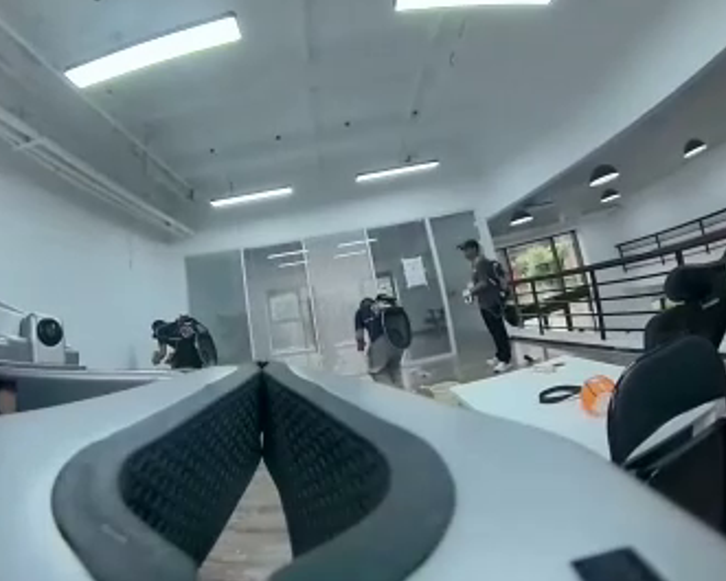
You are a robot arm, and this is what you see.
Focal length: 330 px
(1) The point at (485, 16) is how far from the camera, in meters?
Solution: It's roughly 2.725 meters from the lens.
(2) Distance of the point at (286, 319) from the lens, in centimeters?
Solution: The camera is 551.4 centimeters from the point at (286, 319).
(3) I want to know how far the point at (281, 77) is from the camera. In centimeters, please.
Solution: The camera is 300.9 centimeters from the point at (281, 77).
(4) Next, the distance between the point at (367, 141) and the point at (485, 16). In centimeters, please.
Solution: The distance is about 271.1 centimeters.
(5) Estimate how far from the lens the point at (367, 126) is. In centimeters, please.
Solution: 458.1 centimeters, roughly.
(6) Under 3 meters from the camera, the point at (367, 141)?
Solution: No.
